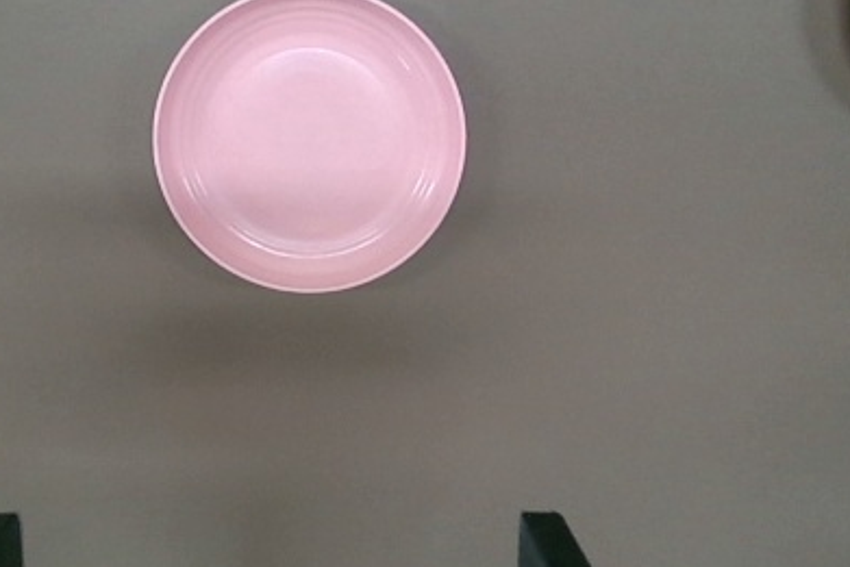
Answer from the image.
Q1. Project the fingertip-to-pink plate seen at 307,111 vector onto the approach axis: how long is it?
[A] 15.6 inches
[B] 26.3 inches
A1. A

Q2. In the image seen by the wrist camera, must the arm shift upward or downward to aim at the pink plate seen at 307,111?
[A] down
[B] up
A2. B

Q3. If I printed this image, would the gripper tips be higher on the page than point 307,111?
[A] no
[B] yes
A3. A

